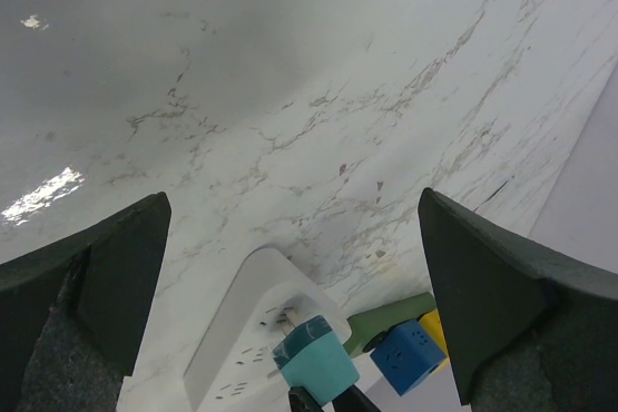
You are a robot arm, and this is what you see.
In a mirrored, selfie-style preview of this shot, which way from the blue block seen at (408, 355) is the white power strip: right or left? right
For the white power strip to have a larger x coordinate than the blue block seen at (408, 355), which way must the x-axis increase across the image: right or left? left
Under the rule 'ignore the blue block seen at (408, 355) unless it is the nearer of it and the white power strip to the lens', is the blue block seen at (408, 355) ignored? yes
